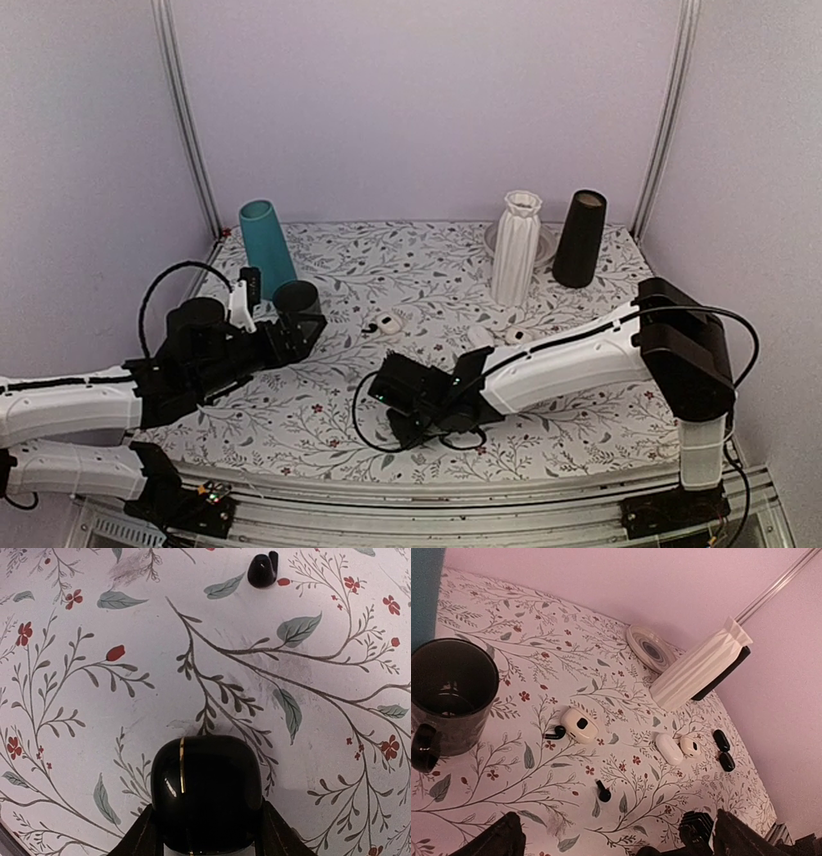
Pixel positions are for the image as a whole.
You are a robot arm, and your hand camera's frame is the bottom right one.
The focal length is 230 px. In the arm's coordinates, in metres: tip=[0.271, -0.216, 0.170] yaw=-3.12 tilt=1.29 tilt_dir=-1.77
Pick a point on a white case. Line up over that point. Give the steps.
White case: at (579, 725)
Where the gripper would land: (521, 854)
Gap right in the image ~ 0.036 m
Gap up in the image ~ 0.171 m
Image right, in the arm's axes = (cos(yaw), sin(yaw)) = (cos(-3.12), sin(-3.12)) = (-1.000, -0.022)
Image up, in the arm's axes = (-sin(yaw), cos(yaw)) = (0.022, -1.000)
Move = gap right * image right + gap up * image up = 0.036 * (-1.000, -0.022) + 0.171 * (0.022, -1.000) = (-0.032, -0.172) m
Target = tip + move = (0.271, -0.216) + (-0.032, -0.172) = (0.239, -0.388) m
Distance to move = sqrt((-0.032)**2 + (-0.172)**2) = 0.175 m
Lined up before moving (within 0.02 m)? 0.175 >= 0.02, so no
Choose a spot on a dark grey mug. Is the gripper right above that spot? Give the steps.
Dark grey mug: at (448, 695)
Where the gripper would land: (521, 854)
Gap right in the image ~ -0.131 m
Gap up in the image ~ 0.137 m
Image right, in the arm's axes = (cos(yaw), sin(yaw)) = (cos(-3.12), sin(-3.12)) = (-1.000, -0.022)
Image up, in the arm's axes = (-sin(yaw), cos(yaw)) = (0.022, -1.000)
Move = gap right * image right + gap up * image up = -0.131 * (-1.000, -0.022) + 0.137 * (0.022, -1.000) = (0.134, -0.134) m
Target = tip + move = (0.271, -0.216) + (0.134, -0.134) = (0.405, -0.350) m
Distance to move = sqrt(0.134**2 + (-0.134)**2) = 0.190 m
Lined up (within 0.02 m)? 0.190 >= 0.02, so no
